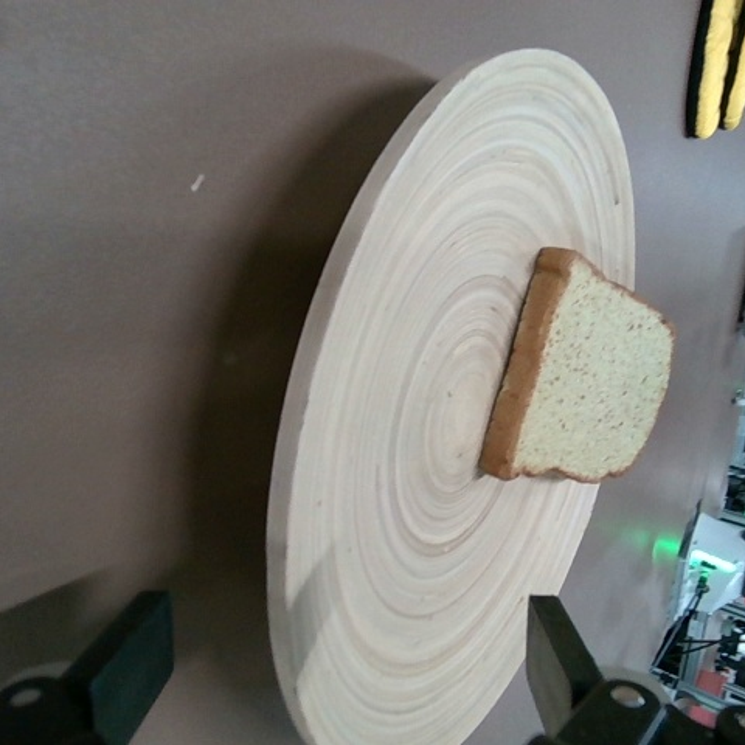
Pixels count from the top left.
In the photo, the bread at (x=587, y=374) is found to the right of the gripper.
Measured from the fingertips, the plate at (x=401, y=467) is 8.3 cm away.
Along the gripper's pointing direction, the bread at (x=587, y=374) lies ahead of the fingertips by 15.8 cm.
To aim directly at the bread at (x=587, y=374), the end effector must shift, in its own camera frame, up.
